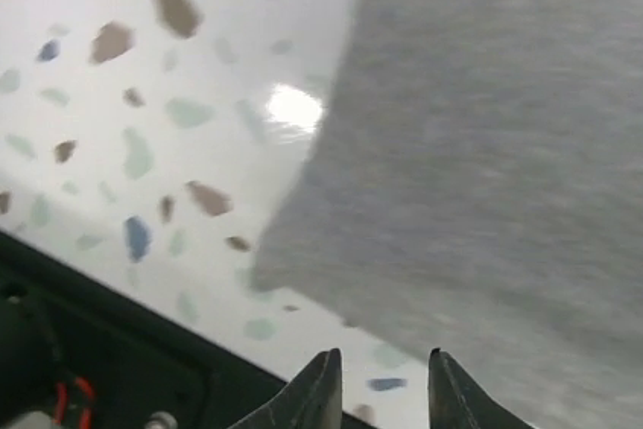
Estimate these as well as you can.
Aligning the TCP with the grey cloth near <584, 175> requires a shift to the right.
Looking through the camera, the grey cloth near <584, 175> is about 0.211 meters away.
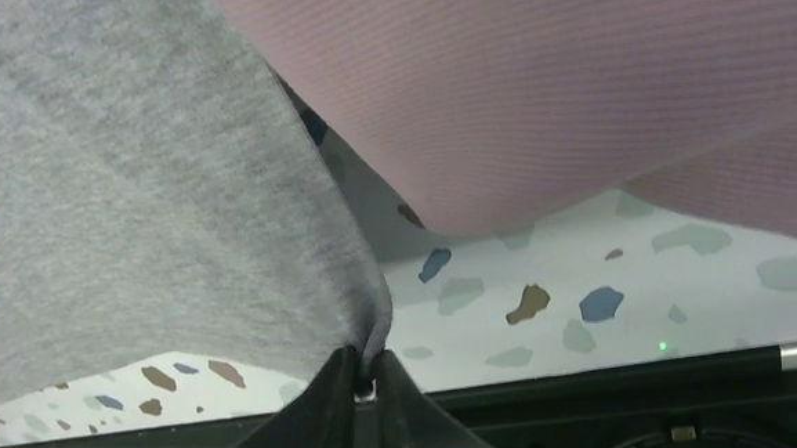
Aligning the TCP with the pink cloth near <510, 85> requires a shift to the right.
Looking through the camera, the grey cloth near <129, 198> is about 0.173 meters away.
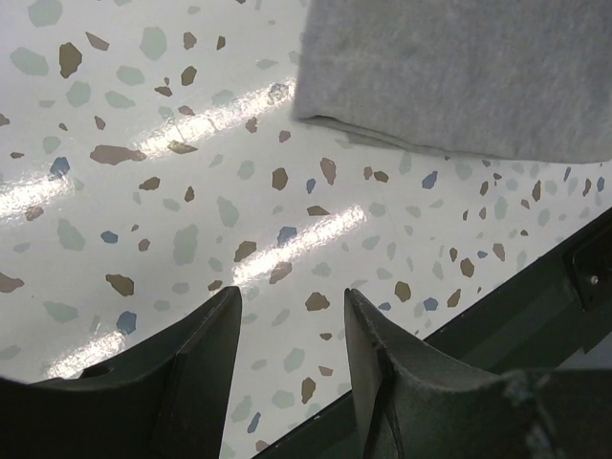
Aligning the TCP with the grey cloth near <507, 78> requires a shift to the right.
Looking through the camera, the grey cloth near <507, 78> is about 0.311 meters away.
